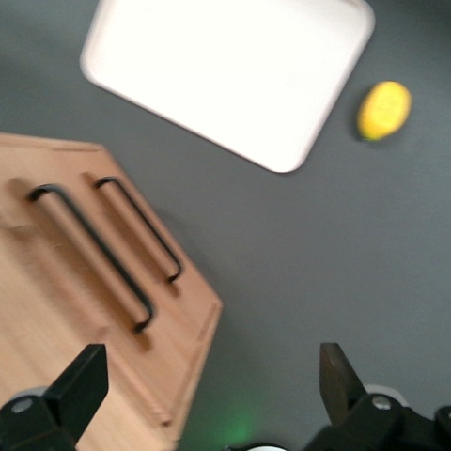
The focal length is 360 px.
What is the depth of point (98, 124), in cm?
59.1
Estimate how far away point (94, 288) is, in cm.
33.9
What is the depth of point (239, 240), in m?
0.603
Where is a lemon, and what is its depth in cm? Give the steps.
Pixel: (383, 112)
Opposite edges: (365, 99), (402, 124)
Apparent span = sqrt((402 - 365)^2 + (124 - 99)^2) = 45 px
Real span ≈ 6.3 cm
Distance from the camera = focal length * real span / apparent span = 360 * 6.3 / 45 = 50.4 cm
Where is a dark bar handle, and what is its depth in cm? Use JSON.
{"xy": [54, 188], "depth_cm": 33.3}
